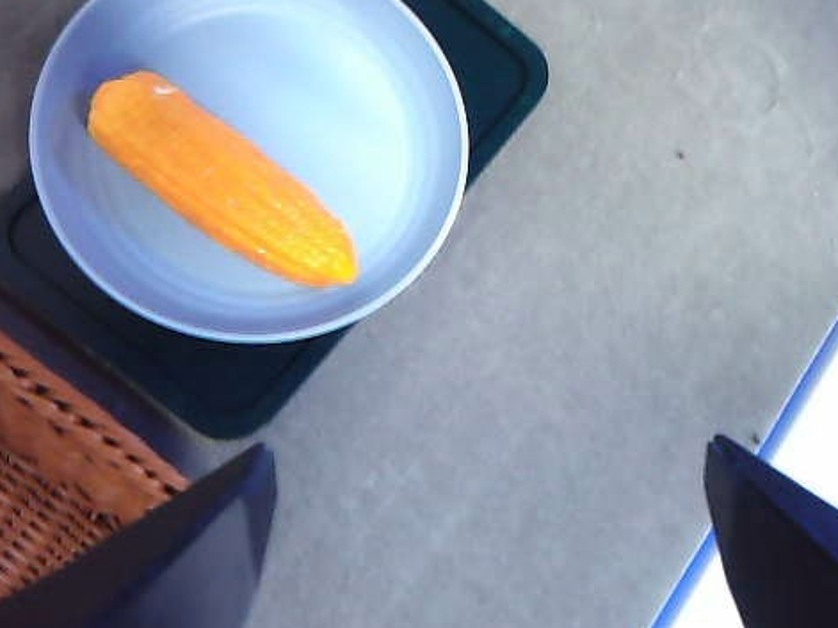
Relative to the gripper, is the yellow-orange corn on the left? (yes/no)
Yes
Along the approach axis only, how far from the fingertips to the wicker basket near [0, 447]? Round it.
About 20 cm
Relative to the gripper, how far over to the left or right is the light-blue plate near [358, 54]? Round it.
Left 7 cm
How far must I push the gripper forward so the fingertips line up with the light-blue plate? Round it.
About 35 cm
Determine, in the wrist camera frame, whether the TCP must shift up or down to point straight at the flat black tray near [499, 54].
Up
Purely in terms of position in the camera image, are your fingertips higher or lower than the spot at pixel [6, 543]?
Higher
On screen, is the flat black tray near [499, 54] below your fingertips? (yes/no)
No
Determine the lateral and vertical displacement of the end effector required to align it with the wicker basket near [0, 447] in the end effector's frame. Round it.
Left 22 cm / down 13 cm
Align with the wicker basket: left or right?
Left
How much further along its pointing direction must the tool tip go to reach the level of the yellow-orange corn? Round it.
About 25 cm
